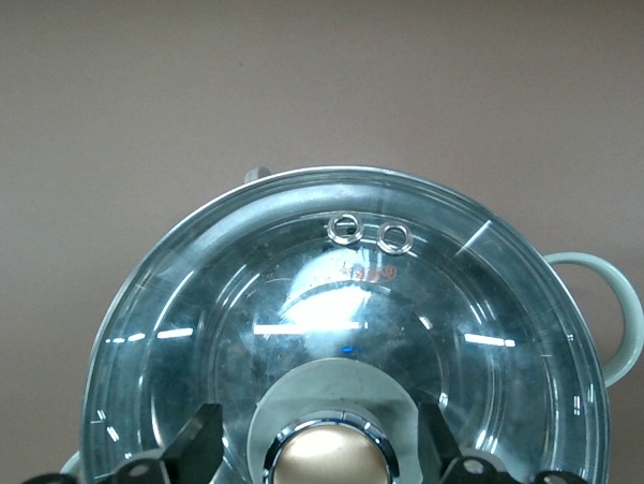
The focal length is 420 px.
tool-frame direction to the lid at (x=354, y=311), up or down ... up
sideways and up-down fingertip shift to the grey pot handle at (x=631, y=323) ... 15.4 cm right / 2.8 cm up
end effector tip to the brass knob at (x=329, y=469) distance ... 3.0 cm
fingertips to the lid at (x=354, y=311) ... 6.7 cm
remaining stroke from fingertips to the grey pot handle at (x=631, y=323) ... 4.6 cm
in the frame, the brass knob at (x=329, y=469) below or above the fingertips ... below
